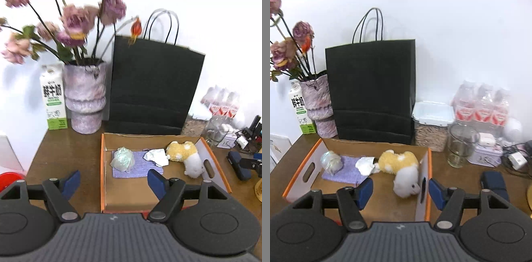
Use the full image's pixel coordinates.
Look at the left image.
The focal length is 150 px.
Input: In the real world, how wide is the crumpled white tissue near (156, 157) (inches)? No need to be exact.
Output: Something like 2 in.
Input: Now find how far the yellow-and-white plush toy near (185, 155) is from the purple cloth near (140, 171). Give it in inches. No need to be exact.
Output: Somewhere around 6 in.
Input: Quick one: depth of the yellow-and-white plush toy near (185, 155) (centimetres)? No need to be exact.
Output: Looks like 40 cm.
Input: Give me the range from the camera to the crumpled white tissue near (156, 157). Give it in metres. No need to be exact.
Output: Roughly 0.40 m.
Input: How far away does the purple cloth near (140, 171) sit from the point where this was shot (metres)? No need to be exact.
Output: It's 0.40 m away.
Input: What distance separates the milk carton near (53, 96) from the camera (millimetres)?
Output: About 434 mm from the camera.
